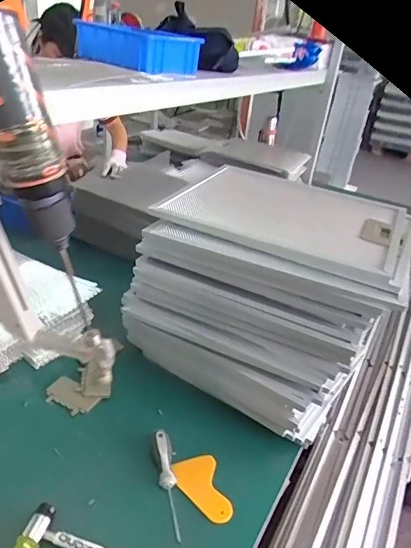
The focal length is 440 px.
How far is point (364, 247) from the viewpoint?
2.048 feet

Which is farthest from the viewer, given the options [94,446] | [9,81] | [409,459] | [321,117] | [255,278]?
[321,117]

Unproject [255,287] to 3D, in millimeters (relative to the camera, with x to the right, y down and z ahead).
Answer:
(67, 19, 588)

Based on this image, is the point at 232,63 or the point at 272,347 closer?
the point at 272,347

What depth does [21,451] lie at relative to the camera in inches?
24.97

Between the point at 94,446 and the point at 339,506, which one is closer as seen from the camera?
the point at 94,446

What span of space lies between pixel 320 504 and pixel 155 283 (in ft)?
2.102

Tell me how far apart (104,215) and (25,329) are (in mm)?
735

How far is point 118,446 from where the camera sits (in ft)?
2.126

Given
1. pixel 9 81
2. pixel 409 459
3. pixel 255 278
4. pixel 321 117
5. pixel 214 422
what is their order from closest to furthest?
1. pixel 9 81
2. pixel 255 278
3. pixel 214 422
4. pixel 409 459
5. pixel 321 117

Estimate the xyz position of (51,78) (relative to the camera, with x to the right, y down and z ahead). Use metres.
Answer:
(-0.301, -0.384, 0.853)

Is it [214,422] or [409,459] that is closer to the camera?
[214,422]

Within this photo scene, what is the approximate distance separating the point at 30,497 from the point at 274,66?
1269 mm

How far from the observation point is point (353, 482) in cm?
92.3

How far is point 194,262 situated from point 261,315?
11.8 centimetres

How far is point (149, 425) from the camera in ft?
2.303

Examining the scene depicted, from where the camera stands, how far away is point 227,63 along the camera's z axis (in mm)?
1037

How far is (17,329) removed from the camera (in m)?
0.327

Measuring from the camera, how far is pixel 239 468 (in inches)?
26.90

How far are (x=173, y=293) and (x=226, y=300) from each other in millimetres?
90

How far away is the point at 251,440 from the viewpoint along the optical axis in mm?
686

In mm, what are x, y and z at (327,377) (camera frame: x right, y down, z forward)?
(162, 138, 576)

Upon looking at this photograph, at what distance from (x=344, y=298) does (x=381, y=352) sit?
57.6 cm
